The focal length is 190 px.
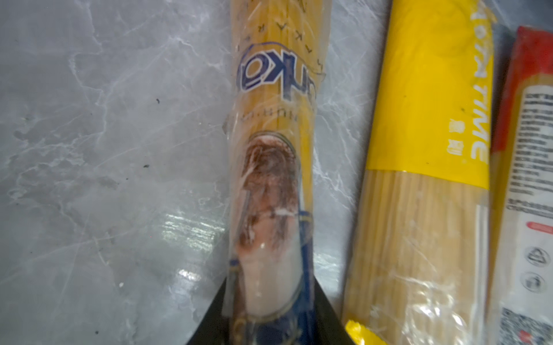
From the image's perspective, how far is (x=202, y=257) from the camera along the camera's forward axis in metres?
0.13

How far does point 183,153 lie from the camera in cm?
13.9

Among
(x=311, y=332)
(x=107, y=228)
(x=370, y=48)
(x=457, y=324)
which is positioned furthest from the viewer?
(x=370, y=48)

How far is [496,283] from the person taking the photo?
13.0cm

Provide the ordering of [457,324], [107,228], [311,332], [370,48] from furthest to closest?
[370,48] → [107,228] → [457,324] → [311,332]

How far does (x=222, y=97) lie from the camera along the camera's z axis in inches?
5.70

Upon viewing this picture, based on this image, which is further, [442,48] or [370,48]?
[370,48]

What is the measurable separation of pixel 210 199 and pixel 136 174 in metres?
0.05

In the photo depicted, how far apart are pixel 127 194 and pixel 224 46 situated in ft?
0.40

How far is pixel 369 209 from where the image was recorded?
0.13m

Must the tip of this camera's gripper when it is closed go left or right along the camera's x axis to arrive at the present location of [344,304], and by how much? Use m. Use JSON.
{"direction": "right", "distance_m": 0.053}

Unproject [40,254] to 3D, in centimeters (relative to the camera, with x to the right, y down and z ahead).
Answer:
(-14.9, 5.2, 12.6)

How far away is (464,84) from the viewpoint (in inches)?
5.04

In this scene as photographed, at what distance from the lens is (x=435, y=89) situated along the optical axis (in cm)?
12.8

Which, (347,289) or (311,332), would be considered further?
(347,289)

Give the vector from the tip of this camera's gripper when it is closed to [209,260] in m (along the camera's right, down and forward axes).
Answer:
(-0.041, 0.009, 0.040)

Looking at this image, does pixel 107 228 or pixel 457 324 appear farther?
pixel 107 228

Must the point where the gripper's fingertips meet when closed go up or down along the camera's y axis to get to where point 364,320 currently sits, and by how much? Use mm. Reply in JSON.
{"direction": "down", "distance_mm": 39}

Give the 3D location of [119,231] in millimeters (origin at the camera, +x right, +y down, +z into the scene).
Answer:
(-102, 40, 131)

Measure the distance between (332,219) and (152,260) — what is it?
0.423 ft

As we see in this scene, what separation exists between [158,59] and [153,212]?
104 mm

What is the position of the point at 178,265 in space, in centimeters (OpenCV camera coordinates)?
(-6.2, 6.2, 13.2)

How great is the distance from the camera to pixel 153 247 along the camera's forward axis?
0.433 feet

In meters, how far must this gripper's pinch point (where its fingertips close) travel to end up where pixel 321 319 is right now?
0.04

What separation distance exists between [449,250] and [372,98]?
109 millimetres

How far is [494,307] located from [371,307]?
0.09m

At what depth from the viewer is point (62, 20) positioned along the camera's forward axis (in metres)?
0.14
